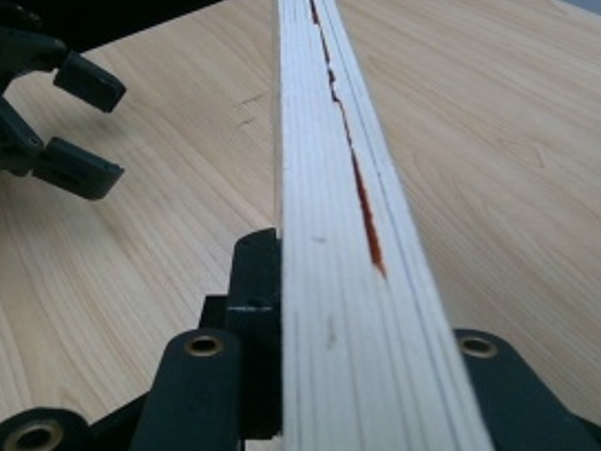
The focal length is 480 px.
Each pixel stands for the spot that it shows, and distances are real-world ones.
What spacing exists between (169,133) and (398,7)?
240 mm

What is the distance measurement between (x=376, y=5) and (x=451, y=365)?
0.427 meters

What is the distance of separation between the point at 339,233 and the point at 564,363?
0.179m

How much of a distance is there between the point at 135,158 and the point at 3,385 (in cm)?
15.6

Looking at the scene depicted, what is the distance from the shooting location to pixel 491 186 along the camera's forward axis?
0.928 feet

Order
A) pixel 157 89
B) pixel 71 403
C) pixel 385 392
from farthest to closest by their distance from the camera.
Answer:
pixel 157 89 → pixel 71 403 → pixel 385 392

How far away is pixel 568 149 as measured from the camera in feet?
0.992

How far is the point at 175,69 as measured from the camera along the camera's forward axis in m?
0.373

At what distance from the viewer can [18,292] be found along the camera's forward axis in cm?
23.9

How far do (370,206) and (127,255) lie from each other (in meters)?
0.198

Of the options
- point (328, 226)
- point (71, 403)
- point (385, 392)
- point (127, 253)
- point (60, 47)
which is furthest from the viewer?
point (60, 47)

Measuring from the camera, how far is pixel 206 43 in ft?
1.304

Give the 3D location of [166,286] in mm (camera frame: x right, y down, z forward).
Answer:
(-69, 31, 241)

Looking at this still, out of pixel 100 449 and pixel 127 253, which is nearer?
pixel 100 449

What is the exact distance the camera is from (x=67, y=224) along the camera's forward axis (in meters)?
0.270

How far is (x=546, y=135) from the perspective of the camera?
1.020 ft

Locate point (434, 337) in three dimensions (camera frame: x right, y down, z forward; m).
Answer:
(0.018, 0.015, 0.065)

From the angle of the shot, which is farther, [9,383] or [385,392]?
[9,383]

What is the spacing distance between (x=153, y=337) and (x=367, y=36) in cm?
29.6

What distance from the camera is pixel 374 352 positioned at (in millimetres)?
63

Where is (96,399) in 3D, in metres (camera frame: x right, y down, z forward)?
(-0.090, 0.076, 0.203)

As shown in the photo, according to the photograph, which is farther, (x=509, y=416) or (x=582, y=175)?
(x=582, y=175)

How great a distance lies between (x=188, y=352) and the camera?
7.2 cm
